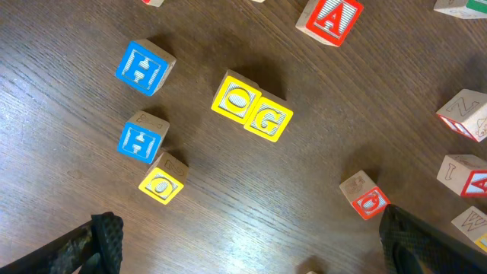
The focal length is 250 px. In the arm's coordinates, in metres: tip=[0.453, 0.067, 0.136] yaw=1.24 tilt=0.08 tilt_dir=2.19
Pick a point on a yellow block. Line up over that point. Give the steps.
Yellow block: pixel (269, 118)
Spot straight below the gripper: (236, 124)
Error right in the picture ≈ 0.027 m
Error up in the picture ≈ 0.005 m
Picture right, in the arm's axes = (cos(yaw), sin(yaw)) = (cos(1.24), sin(1.24)) = (0.325, 0.946)
Picture up, in the arm's axes = (-sin(yaw), cos(yaw)) = (-0.946, 0.325)
Move = error right * picture right + error up * picture up = 0.027 * (0.325, 0.946) + 0.005 * (-0.946, 0.325) = (0.004, 0.027) m
New position = tip + move = (0.453, 0.067) + (0.004, 0.027) = (0.457, 0.094) m
Length of the move = sqrt(0.004^2 + 0.027^2) = 0.027 m
Lined up already (within 0.02 m)? 0.027 >= 0.02, so no
